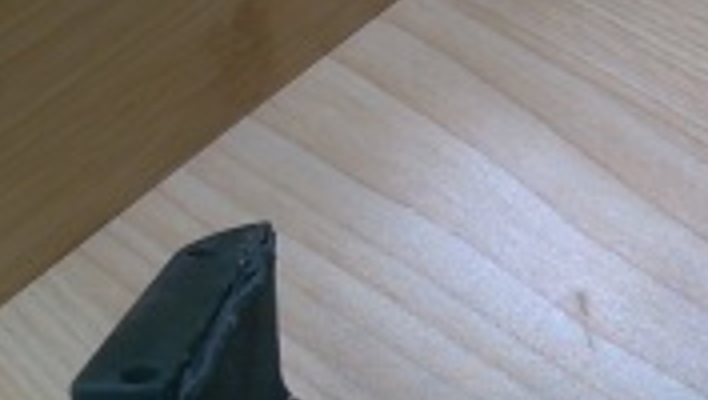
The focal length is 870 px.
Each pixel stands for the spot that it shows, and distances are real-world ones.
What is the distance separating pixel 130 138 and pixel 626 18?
0.311 ft

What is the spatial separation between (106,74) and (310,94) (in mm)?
42

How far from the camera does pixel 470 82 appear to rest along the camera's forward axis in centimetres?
16.1

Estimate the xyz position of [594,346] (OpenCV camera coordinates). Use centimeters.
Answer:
(3.7, 2.2, 13.0)

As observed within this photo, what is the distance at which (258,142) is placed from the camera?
0.157 metres

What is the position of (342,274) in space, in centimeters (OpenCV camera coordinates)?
(-0.1, 1.2, 14.1)

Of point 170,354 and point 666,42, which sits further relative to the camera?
point 666,42

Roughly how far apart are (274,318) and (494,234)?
59mm

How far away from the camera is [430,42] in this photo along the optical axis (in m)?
0.167

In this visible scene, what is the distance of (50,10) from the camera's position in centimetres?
11.8

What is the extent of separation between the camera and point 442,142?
0.153 metres

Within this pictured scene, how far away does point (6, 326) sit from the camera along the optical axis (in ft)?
0.463

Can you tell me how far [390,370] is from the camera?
13.1cm

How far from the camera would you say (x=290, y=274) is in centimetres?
14.2

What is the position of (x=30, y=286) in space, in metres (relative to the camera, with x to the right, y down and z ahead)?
(-0.051, 0.014, 0.145)

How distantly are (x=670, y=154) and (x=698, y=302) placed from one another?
0.095ft

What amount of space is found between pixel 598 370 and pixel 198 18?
0.267ft

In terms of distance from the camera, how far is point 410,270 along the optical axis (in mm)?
140
